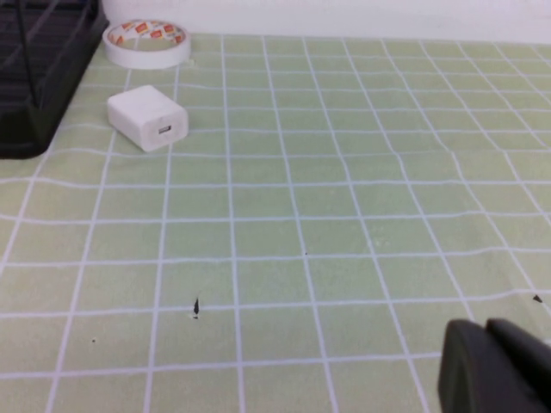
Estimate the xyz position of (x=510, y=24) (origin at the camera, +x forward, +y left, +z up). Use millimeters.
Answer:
(643, -288, 237)

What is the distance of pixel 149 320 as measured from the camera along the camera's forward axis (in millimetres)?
304

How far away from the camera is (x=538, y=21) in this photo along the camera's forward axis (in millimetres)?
644

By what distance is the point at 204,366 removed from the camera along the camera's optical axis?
11.22 inches

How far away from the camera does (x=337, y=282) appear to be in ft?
1.105

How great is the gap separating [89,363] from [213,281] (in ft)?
0.282

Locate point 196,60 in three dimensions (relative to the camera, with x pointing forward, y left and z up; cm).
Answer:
(55.2, 8.1, 16.6)

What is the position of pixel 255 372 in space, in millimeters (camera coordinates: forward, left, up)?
(285, 10, -84)

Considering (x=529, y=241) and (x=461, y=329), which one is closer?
(x=461, y=329)

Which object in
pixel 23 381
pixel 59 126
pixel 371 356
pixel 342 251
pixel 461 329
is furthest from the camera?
pixel 59 126

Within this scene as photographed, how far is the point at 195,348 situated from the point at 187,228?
9.7 centimetres

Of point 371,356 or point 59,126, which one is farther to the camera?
point 59,126

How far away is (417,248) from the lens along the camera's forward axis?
0.367m

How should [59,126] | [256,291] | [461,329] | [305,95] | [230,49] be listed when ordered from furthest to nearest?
1. [230,49]
2. [305,95]
3. [59,126]
4. [256,291]
5. [461,329]

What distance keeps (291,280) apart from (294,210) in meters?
0.068

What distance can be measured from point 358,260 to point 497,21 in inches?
17.59

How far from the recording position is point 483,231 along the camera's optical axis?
385 millimetres

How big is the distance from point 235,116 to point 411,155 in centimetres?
16.1

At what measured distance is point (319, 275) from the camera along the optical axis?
1.115ft

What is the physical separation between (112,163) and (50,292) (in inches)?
5.11

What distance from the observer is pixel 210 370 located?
0.930ft

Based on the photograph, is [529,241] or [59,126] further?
[59,126]

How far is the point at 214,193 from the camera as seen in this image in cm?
39.4
